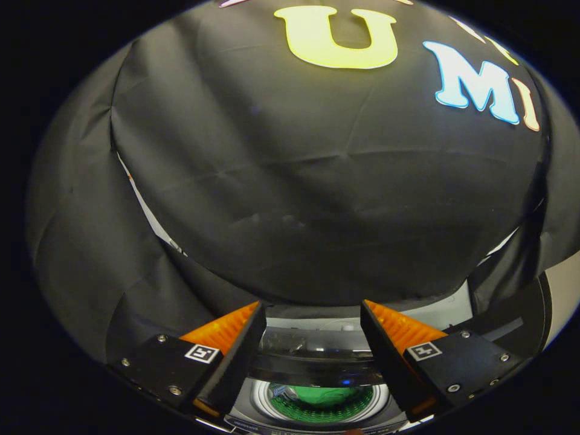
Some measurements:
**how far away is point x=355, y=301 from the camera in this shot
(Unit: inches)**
35 inches or so.

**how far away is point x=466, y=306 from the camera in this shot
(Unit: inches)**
About 28 inches.

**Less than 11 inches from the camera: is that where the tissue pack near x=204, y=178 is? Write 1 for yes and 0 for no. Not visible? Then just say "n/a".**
n/a

